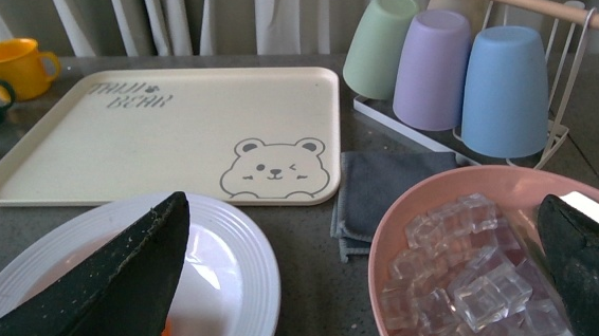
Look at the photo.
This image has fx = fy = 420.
how far till the fingertips are even with the plate located at <235, 266>
a) 78 mm
b) 279 mm
c) 41 mm
d) 147 mm
Answer: d
Sideways move to line up with the plate located at <235, 266>, please.
a) 82 mm to the left
b) 82 mm to the right
Answer: a
In this wrist-cam shot, should you move up or down to point straight at the plate located at <235, 266>?
a) up
b) down
Answer: b
